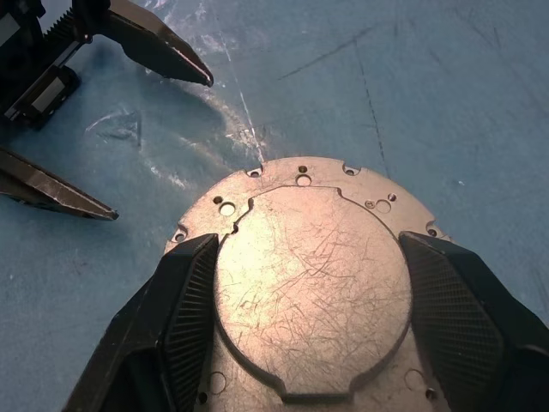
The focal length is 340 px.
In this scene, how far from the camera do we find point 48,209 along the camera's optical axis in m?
0.128

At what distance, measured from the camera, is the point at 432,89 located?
0.185 meters

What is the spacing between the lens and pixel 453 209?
0.155 metres

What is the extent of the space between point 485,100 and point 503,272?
95 mm

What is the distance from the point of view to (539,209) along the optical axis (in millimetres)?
154

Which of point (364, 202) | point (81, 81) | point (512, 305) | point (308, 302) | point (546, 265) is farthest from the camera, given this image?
point (81, 81)

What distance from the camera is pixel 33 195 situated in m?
0.121

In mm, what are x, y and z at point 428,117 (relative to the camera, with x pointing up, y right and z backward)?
(48, 84, -178)

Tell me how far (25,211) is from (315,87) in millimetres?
159

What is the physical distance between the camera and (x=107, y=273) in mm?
143

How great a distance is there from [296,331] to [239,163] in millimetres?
103

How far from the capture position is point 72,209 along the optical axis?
0.124 meters

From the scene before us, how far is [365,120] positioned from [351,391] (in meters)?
0.139

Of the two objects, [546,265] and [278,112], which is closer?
[546,265]

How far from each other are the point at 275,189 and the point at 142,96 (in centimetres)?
11.5

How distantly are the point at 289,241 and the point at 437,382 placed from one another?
2.02 inches

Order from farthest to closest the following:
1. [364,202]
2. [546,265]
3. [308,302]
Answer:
[546,265], [364,202], [308,302]

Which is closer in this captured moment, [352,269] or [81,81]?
[352,269]

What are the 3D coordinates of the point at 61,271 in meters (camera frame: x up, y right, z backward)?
(-0.028, -0.089, -0.142)

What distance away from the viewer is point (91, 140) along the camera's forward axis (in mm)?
171

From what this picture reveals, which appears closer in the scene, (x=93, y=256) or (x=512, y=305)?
(x=512, y=305)

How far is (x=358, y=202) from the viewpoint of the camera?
0.110 m

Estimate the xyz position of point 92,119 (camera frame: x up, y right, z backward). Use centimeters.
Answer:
(4.6, -9.4, -17.5)
